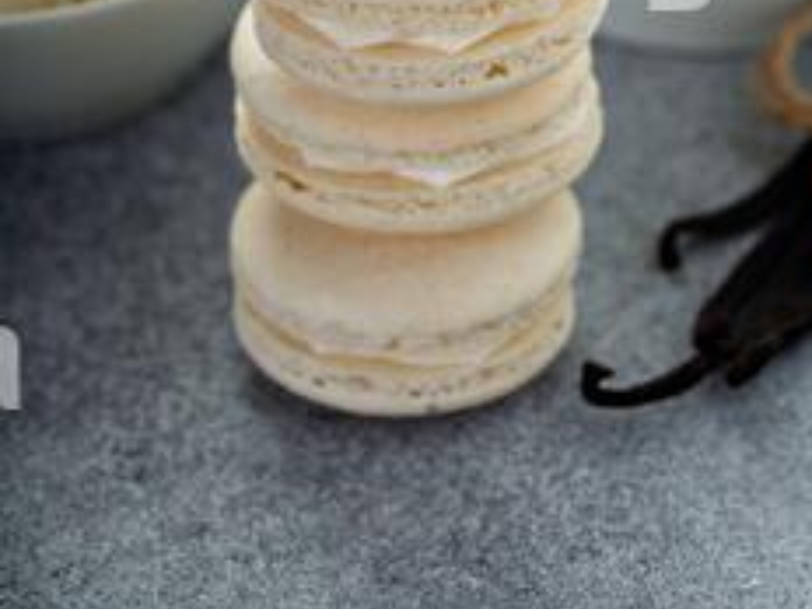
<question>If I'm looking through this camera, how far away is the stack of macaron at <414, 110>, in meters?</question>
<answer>0.525 meters</answer>
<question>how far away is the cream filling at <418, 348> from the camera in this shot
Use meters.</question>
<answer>0.540 meters</answer>
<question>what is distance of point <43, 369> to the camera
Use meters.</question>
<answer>0.564 meters</answer>
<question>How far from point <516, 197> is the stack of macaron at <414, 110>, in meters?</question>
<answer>0.019 meters</answer>
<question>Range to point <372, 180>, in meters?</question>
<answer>0.529 meters</answer>
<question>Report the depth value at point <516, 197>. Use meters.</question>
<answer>0.533 meters</answer>
